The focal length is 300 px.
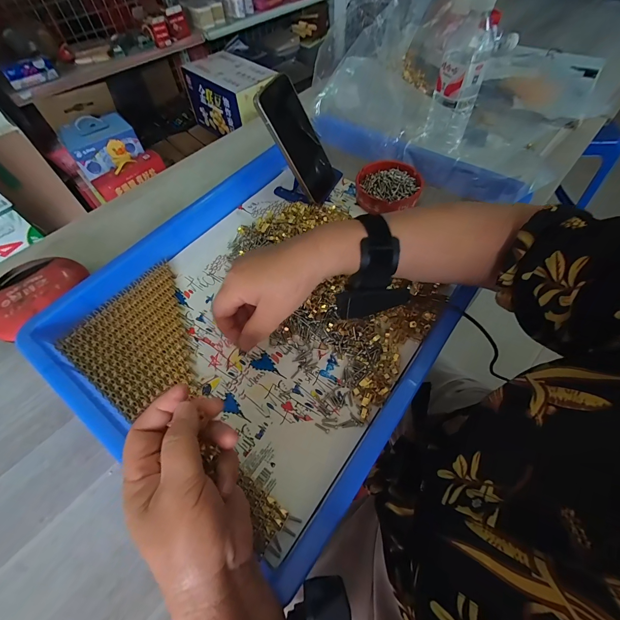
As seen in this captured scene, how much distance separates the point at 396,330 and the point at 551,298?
0.480 feet

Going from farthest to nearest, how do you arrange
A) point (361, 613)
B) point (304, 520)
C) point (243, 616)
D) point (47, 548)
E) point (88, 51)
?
1. point (88, 51)
2. point (361, 613)
3. point (47, 548)
4. point (304, 520)
5. point (243, 616)

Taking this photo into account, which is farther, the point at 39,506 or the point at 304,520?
the point at 39,506

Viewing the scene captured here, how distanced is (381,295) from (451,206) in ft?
0.334

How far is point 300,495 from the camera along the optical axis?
0.267 metres

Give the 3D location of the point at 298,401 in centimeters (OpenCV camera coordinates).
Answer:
(-1.2, 9.5, 31.5)

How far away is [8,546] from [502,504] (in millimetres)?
434

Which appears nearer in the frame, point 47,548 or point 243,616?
point 243,616

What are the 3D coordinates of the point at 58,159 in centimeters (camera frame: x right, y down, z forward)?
(-119.8, -71.8, 147.7)

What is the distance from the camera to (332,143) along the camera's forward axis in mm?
540

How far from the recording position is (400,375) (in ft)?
1.049

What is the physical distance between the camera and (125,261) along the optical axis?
391 millimetres

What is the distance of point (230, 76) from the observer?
1471 mm

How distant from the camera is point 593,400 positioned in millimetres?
203

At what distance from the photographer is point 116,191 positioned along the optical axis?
135.2 centimetres

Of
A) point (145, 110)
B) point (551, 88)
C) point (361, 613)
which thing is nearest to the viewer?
point (361, 613)

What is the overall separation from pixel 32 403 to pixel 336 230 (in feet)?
1.350

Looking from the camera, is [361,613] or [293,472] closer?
[293,472]

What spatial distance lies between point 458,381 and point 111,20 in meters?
2.328

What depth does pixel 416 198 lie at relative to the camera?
1.463 feet

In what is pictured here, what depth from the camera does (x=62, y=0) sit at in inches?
57.26

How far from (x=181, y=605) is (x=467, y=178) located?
0.546 meters

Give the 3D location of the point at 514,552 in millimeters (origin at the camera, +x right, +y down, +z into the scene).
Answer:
(131, 156, 192)
